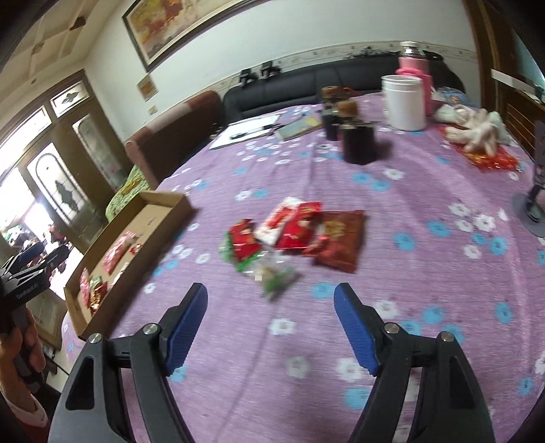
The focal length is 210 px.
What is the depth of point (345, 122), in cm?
26.6
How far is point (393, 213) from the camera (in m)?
0.202
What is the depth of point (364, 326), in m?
0.074
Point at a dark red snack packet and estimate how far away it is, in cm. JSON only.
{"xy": [298, 232], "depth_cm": 21.1}
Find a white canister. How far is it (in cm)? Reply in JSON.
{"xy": [404, 91], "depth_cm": 25.7}
